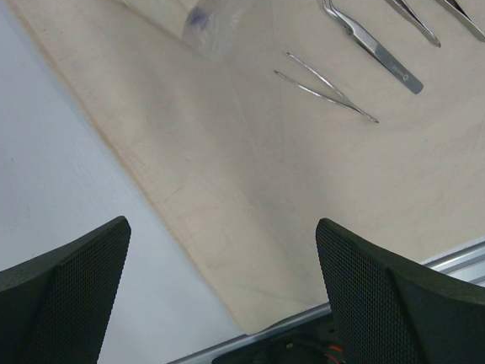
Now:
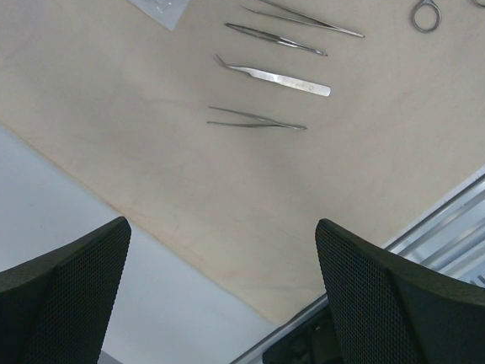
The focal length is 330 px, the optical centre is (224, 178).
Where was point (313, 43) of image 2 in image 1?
[431, 25]
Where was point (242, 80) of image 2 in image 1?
[336, 36]
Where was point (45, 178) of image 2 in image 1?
[18, 64]
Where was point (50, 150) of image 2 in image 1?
[42, 26]
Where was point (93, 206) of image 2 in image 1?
[77, 127]
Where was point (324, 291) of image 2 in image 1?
[309, 306]
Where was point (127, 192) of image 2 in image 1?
[132, 124]
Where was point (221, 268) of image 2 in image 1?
[210, 254]
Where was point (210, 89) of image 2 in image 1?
[295, 31]
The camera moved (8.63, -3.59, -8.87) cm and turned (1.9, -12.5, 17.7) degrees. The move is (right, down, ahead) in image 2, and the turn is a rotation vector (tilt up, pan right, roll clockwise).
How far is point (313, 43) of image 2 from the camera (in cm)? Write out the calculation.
Match in image 1: (431, 25)
Lens distortion: small
Corrected for the turn = (431, 25) rotated by (-1.9, 12.5, -17.7) degrees = (474, -61)
Shift in x = 474 - 313 = 161 px
Pixels from centre = 474 - 224 = 250 px
Depth = (focal length * move right - pixels from centre * move ahead) / shift = (330 * 8.63 - 250 * (-8.87)) / 161 = (2847.9 - (-2217.5)) / 161 = 5065.4 / 161 = 31.5 cm
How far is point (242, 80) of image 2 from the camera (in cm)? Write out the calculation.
Match in image 1: (336, 36)
Lens distortion: small
Corrected for the turn = (336, 36) rotated by (-1.9, 12.5, -17.7) degrees = (367, -4)
Shift in x = 367 - 242 = 125 px
Pixels from centre = 367 - 224 = 143 px
Depth = (focal length * move right - pixels from centre * move ahead) / shift = (330 * 8.63 - 143 * (-8.87)) / 125 = (2847.9 - (-1268.41)) / 125 = 4116.31 / 125 = 32.9 cm
